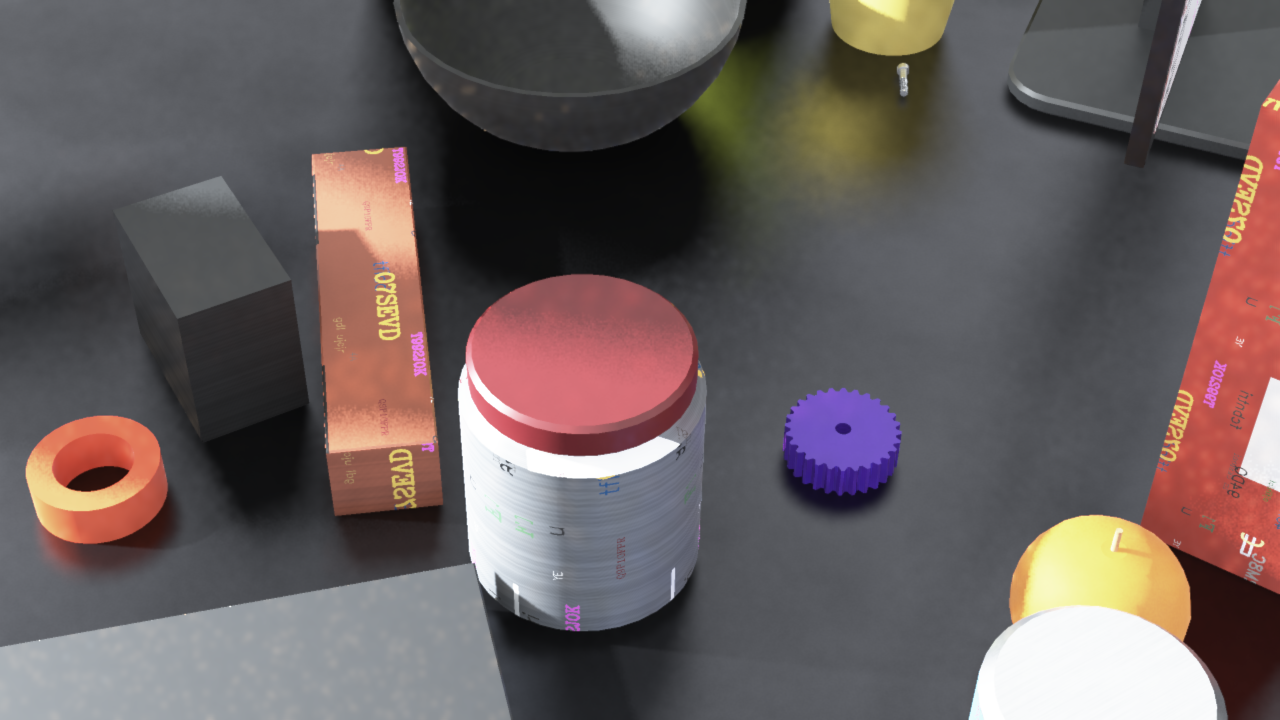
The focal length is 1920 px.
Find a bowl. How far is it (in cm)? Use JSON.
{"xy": [570, 63], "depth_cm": 99.2}
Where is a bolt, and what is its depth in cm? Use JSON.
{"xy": [903, 78], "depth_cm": 98.4}
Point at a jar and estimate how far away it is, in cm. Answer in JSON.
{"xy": [583, 451], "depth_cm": 65.8}
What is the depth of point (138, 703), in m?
0.67
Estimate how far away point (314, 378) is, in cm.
82.5
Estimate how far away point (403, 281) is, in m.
0.81
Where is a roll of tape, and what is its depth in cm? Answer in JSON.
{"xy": [103, 505], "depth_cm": 74.5}
